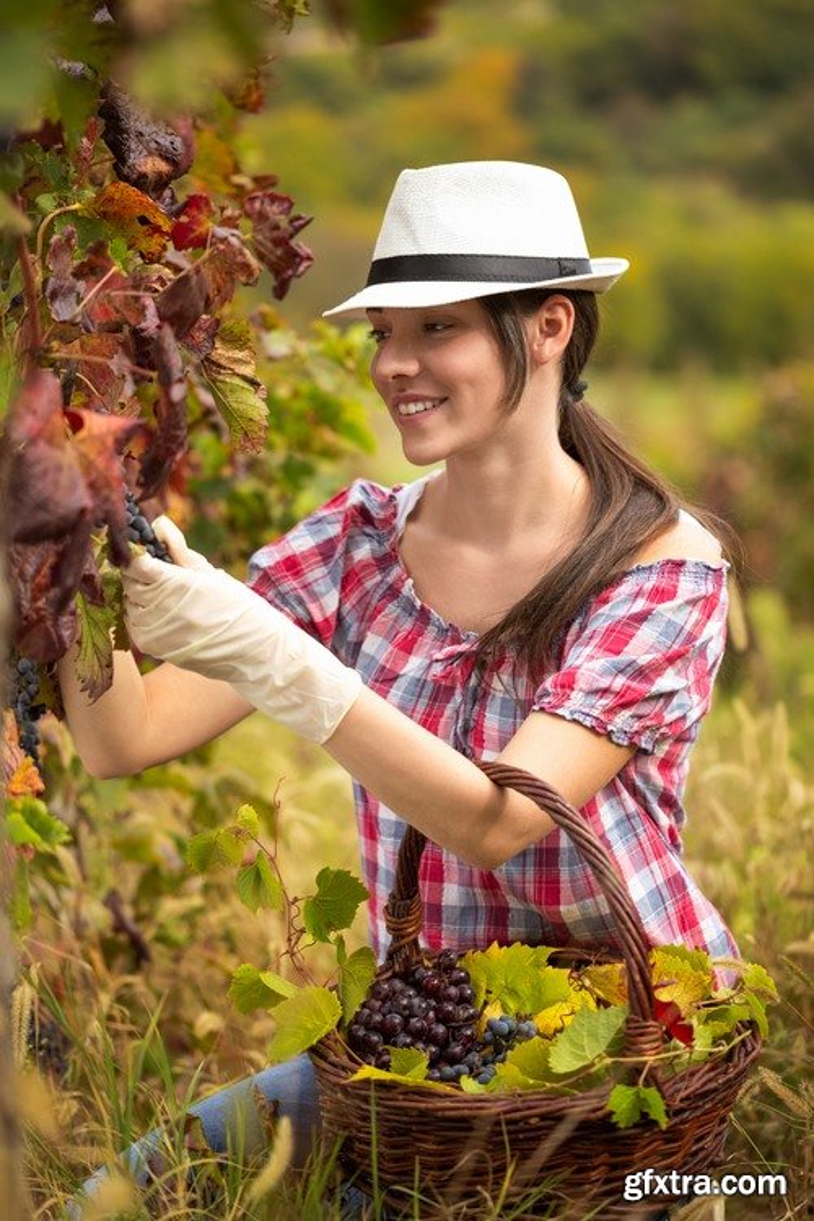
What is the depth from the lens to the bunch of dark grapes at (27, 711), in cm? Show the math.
Edge pixels: (20, 659), (36, 763)
Physical span across the line of sight ≈ 8.8 cm
Span in the image = √((36 − 20)² + (763 − 659)²) = 105 px
Focal length ≈ 4570 px
Distance = focal length × physical span / span in the image = 4570 × 8.8 / 105 = 383.0 cm
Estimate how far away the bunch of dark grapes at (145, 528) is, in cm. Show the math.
Edge pixels: (127, 493), (169, 561)
Physical span across the line of sight ≈ 6.4 cm
Span in the image = √((169 − 127)² + (561 − 493)²) = 80 px
Distance = focal length × physical span / span in the image = 4570 × 6.4 / 80 = 365.6 cm
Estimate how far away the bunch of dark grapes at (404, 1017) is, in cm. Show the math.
Edge pixels: (347, 1027), (478, 1026)
Physical span across the line of sight ≈ 10.7 cm
Span in the image = √((478 − 347)² + (1027 − 1026)²) = 131 px
Distance = focal length × physical span / span in the image = 4570 × 10.7 / 131 = 373.3 cm
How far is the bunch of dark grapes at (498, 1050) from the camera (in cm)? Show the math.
Edge pixels: (531, 1022), (476, 1081)
Physical span across the line of sight ≈ 6.6 cm
Span in the image = √((531 − 476)² + (1081 − 1022)²) = 81 px
Distance = focal length × physical span / span in the image = 4570 × 6.6 / 81 = 372.4 cm
